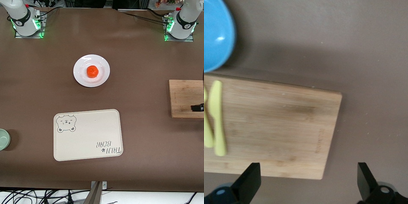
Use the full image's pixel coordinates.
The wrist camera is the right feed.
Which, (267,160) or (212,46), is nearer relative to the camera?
(212,46)

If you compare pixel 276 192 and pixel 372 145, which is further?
pixel 276 192

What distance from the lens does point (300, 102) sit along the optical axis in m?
0.332

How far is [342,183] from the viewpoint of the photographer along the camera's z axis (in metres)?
0.439

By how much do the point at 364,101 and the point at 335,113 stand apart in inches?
2.77

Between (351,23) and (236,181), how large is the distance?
11.31 inches

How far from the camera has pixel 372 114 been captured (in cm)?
35.7

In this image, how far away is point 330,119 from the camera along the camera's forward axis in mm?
347

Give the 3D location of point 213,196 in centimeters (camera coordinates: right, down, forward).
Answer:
(-5.6, 5.7, 10.4)

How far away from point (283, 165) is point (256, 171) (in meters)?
0.269

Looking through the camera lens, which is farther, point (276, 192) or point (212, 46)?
point (276, 192)

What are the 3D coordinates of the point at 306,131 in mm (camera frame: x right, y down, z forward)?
(1, 63, 358)

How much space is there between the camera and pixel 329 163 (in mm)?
409

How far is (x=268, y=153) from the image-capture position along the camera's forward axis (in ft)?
1.251

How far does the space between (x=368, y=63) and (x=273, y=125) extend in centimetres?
23.1

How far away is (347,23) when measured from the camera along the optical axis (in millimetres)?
286

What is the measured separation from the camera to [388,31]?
290 millimetres
